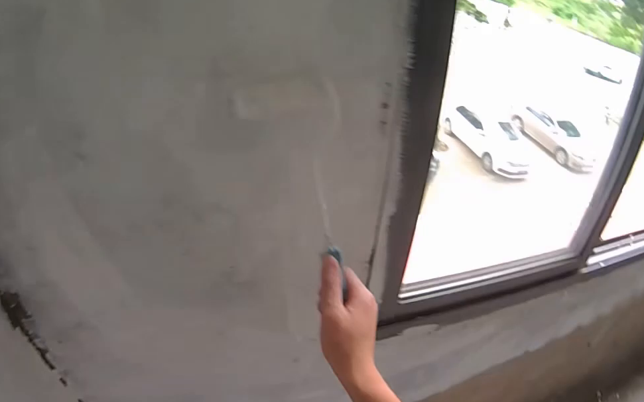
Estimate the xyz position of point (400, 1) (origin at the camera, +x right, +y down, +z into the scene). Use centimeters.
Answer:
(8.5, -21.1, 38.8)

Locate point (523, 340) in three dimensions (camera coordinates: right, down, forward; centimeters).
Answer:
(58.2, 38.0, 100.8)

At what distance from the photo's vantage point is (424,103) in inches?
18.76

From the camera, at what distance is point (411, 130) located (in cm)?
49.1

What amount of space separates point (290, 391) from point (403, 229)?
44.2cm

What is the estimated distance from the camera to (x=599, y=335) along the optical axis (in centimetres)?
125.8

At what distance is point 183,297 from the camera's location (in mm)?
546

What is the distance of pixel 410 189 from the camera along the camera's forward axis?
549 mm

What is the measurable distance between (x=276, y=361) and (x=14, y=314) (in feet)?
1.512

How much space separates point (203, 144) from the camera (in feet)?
1.364

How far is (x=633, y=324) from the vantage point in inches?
54.89

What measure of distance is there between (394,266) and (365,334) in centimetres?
22.7

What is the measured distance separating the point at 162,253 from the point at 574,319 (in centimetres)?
120.1

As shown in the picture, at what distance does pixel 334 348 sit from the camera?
411 mm

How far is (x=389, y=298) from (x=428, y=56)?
1.363 feet

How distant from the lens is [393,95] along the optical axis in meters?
0.451

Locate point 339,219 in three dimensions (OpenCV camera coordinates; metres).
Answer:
(0.023, 0.024, 0.535)
